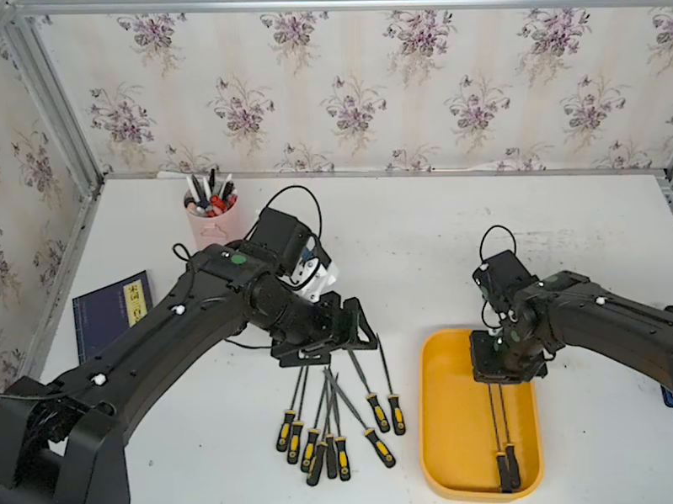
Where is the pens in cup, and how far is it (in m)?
(204, 198), 1.063 m
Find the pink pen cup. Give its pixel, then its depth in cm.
(207, 232), 103.8 cm
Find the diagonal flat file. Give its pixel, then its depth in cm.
(382, 450), 87.2 cm
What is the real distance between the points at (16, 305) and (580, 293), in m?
0.882
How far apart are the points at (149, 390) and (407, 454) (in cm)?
47.8
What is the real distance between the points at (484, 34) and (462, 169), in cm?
30.1
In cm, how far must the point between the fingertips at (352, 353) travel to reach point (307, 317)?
11.8
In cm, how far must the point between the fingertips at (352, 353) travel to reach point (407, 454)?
18.0
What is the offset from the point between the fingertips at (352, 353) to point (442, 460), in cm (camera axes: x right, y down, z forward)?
12.5, 15.8, 4.3
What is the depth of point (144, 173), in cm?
124.9
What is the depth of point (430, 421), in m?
0.902
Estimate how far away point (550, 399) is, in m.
0.916
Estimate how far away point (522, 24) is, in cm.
104.0
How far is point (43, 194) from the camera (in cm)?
110.9
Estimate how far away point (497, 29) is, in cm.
105.3
